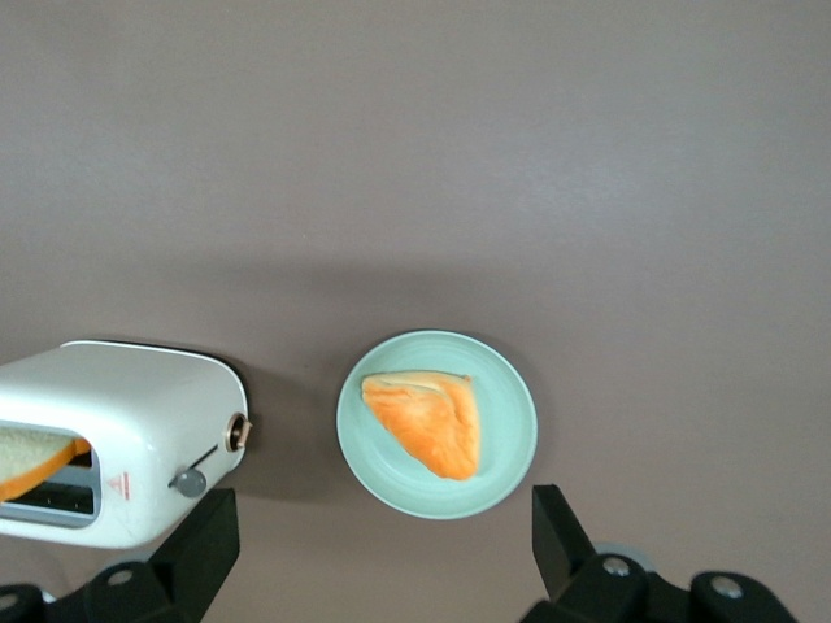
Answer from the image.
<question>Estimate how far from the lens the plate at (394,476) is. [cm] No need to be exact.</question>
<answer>Approx. 53 cm</answer>
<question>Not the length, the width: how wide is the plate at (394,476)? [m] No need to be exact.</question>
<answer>Approx. 0.20 m</answer>
